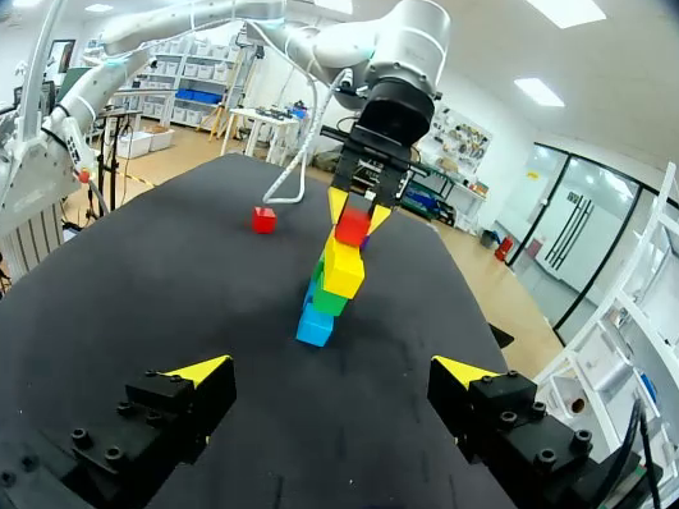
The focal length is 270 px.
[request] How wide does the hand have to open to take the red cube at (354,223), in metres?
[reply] 0.033 metres.
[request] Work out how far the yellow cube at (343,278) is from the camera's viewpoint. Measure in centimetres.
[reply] 25.0 centimetres.
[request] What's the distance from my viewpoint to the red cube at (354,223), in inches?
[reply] 10.9 inches.
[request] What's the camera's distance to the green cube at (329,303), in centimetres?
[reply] 26.8 centimetres.
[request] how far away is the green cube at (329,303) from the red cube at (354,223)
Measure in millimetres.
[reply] 87 millimetres.
